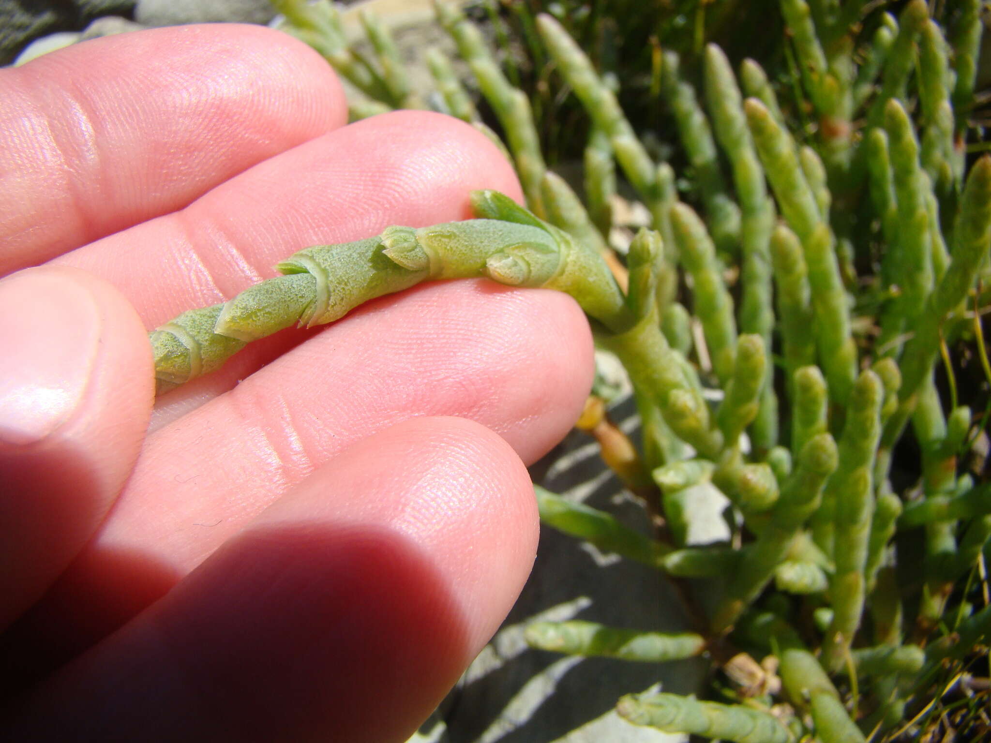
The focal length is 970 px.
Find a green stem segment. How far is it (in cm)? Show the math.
Pixel: (388, 274)
Edge pixels: (151, 334), (587, 246)
Span in pixels = √((587 - 151)² + (334 - 246)²) = 445 px
Actual span ≈ 4.6 cm
Depth = focal length × actual span / span in pixels = 970 × 4.6 / 445 = 10.0 cm
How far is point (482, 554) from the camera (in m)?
0.090
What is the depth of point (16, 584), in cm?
8.7
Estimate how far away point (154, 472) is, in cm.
9.9
